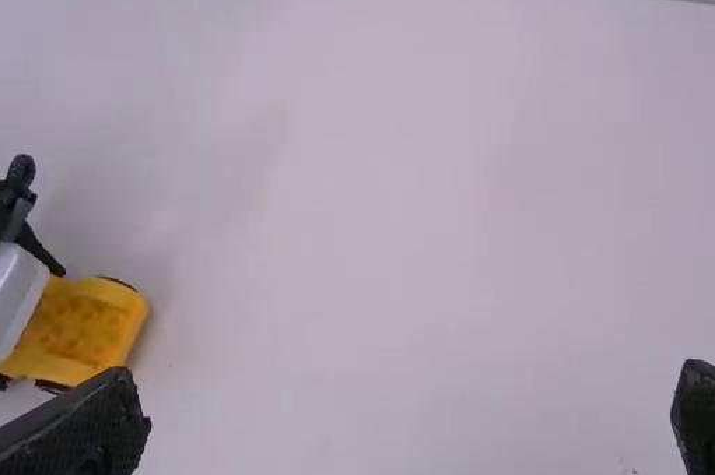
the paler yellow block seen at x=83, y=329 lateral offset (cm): left 17
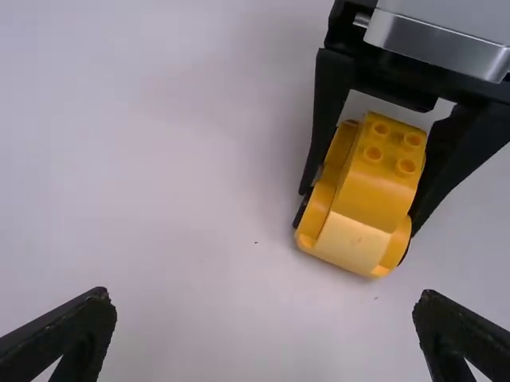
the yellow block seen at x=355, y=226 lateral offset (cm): right 5
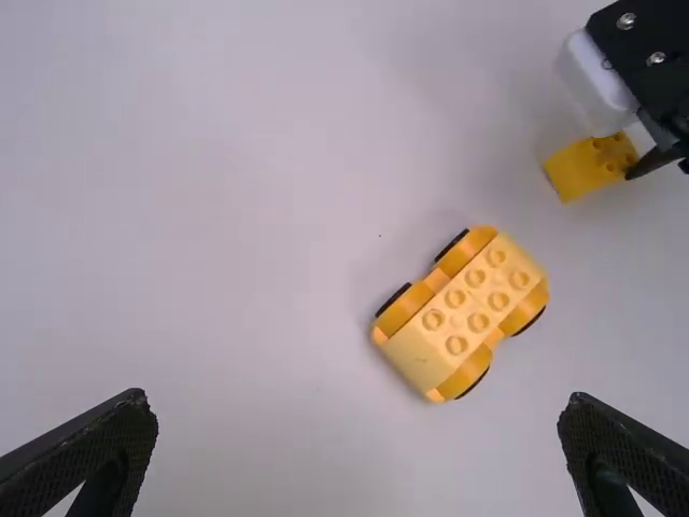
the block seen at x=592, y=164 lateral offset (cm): right 15
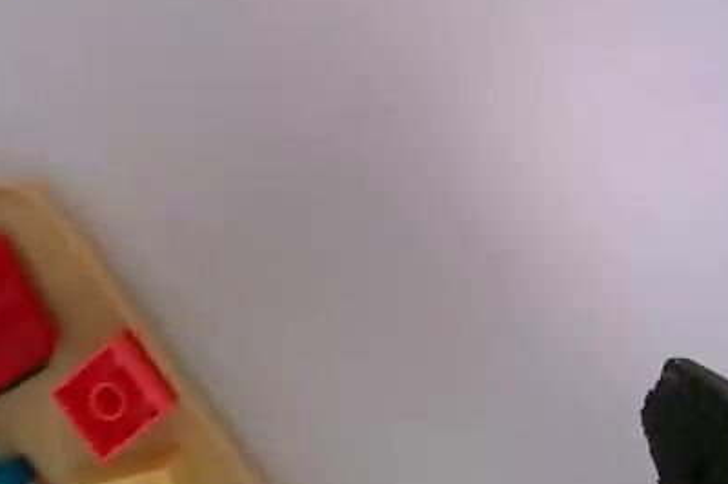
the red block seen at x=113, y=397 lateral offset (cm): left 7
